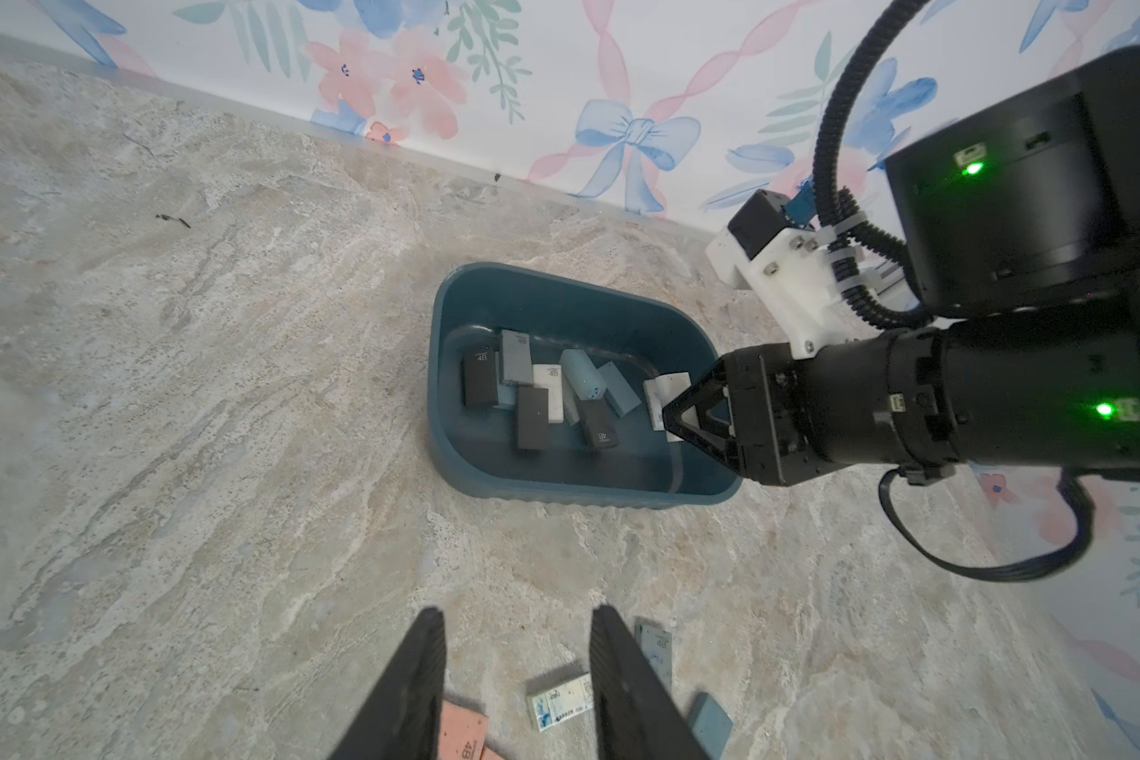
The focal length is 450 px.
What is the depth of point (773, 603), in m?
0.37
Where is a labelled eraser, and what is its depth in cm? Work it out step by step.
Location: (518, 370)
Opposite edges: (517, 332), (517, 384)
Span in pixels = 384 − 332 = 52 px
Physical span ≈ 4.2 cm
Distance from the camera = focal length × physical span ÷ span in pixels = 450 × 4.2 ÷ 52 = 36.3 cm
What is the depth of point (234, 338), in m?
0.31
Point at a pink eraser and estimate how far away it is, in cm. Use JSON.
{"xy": [465, 724], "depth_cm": 25.0}
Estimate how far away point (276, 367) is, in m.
0.31
